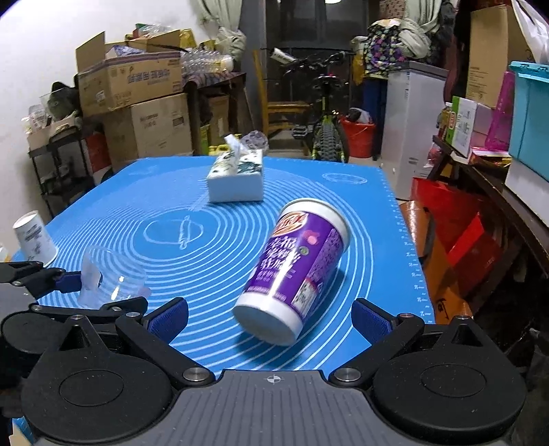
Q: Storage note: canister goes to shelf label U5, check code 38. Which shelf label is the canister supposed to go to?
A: U5
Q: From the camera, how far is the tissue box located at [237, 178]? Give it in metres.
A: 0.40 m
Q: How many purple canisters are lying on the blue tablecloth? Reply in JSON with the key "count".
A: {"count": 1}
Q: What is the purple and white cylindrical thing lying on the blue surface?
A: A canister with a purple label
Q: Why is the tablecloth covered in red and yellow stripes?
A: The tablecloth is actually blue with white stripes and white floral patterns, not red and yellow.
